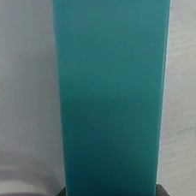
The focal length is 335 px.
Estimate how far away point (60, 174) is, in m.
0.171
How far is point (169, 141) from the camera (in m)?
0.184
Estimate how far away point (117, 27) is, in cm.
8.8
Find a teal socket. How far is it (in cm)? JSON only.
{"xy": [111, 69], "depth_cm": 9.4}
